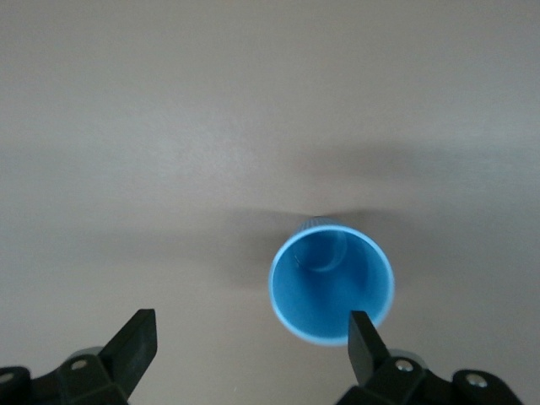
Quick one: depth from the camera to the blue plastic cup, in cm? That's 31.1 cm.
